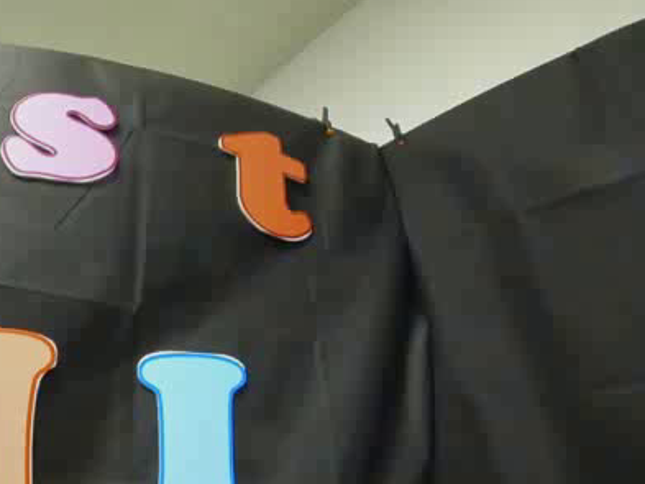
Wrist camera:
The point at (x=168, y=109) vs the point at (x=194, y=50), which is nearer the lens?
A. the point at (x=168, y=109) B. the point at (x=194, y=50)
A. the point at (x=168, y=109)
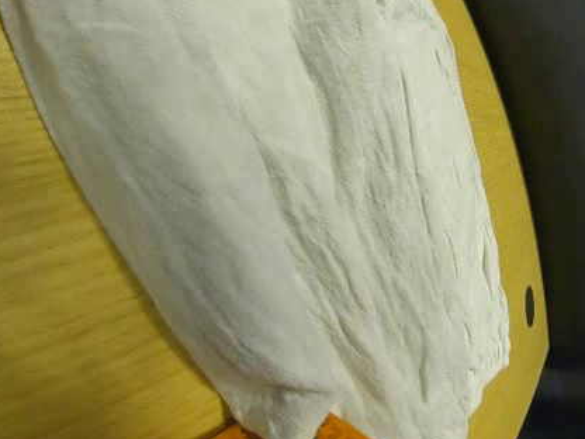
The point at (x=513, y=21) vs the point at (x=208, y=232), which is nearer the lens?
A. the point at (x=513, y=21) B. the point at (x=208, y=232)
B. the point at (x=208, y=232)
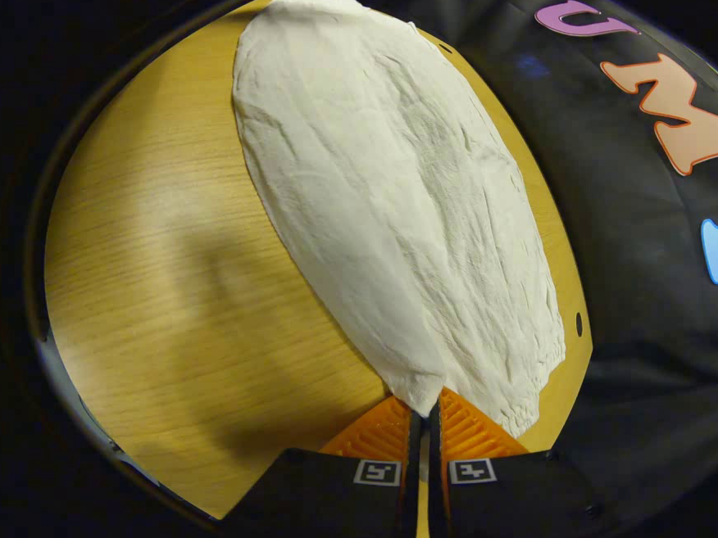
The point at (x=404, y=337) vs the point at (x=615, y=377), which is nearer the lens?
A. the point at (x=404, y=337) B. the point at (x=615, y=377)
A. the point at (x=404, y=337)
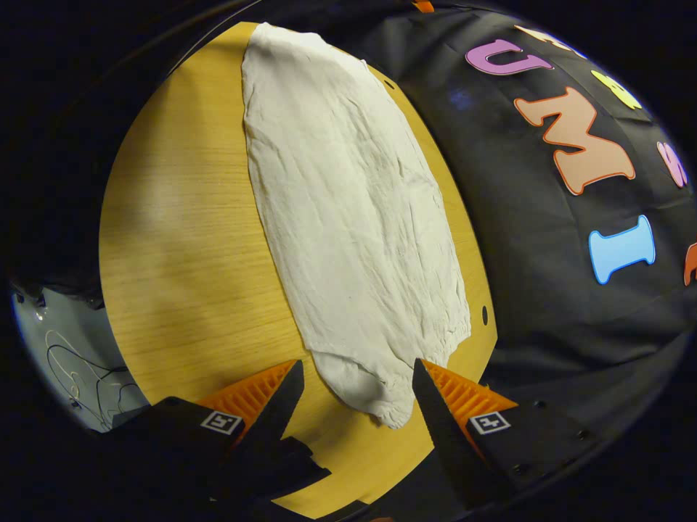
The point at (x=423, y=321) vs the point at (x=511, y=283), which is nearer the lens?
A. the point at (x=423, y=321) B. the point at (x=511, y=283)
A. the point at (x=423, y=321)
